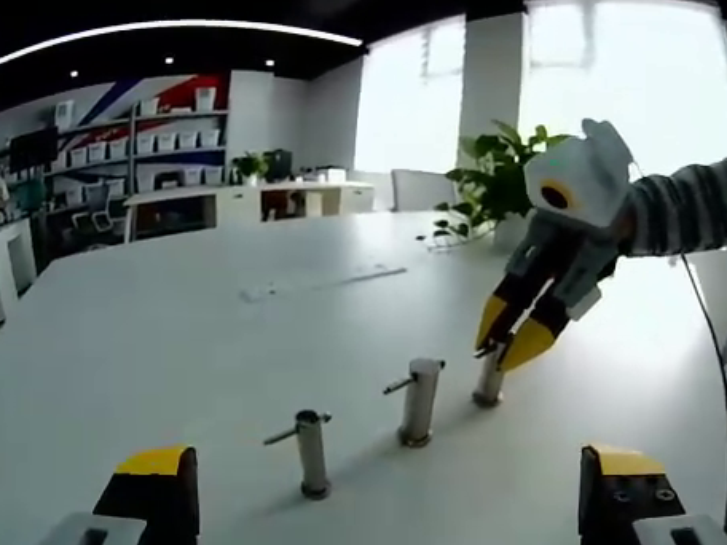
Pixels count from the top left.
[INFO] the spot at pixel (498, 356) camera depth: 0.247 metres
[INFO] lens-to-spot at pixel (163, 290) distance: 0.473 metres
[INFO] distance the spot at pixel (377, 279) to the spot at pixel (487, 105): 2.769 metres
[INFO] more remote of the spot at pixel (487, 105) and the spot at pixel (377, 279): the spot at pixel (487, 105)
[INFO] est. distance the spot at pixel (163, 290) to the spot at pixel (533, 160): 0.523 metres
